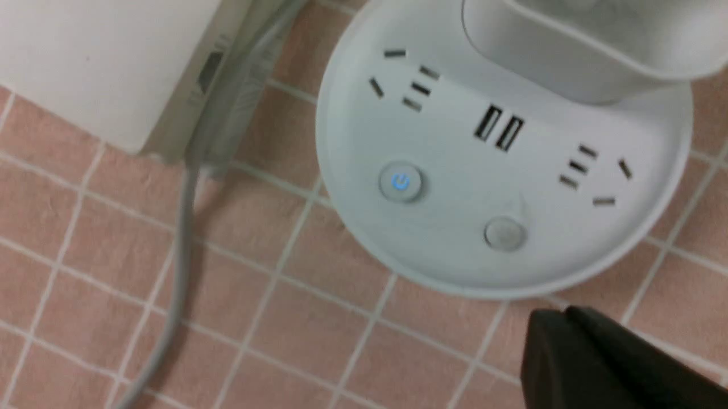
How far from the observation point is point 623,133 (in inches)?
7.11

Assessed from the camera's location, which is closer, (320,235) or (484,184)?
(484,184)

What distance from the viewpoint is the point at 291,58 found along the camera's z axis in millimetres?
217

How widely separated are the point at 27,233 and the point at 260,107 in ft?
0.40

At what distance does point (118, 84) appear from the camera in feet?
0.61

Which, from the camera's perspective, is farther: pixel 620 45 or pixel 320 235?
pixel 320 235

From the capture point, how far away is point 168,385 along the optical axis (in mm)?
239

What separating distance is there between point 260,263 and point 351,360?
0.06 metres

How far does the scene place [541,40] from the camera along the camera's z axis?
13.8 centimetres

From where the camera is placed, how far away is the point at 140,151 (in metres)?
0.19

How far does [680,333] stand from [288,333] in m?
0.17

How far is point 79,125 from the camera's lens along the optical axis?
0.19m

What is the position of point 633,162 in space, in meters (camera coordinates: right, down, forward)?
(0.091, -0.018, 0.182)

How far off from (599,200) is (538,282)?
1.44 inches

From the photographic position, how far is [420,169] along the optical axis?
18.7 centimetres

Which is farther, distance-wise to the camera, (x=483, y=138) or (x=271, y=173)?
(x=271, y=173)

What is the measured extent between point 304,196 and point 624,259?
0.14 meters

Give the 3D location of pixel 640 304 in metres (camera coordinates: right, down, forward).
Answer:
(0.112, 0.038, 0.218)

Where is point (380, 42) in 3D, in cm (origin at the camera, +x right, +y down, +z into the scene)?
(0.2, -6.1, 18.3)

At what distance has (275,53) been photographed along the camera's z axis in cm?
21.6

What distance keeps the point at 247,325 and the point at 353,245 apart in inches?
2.38
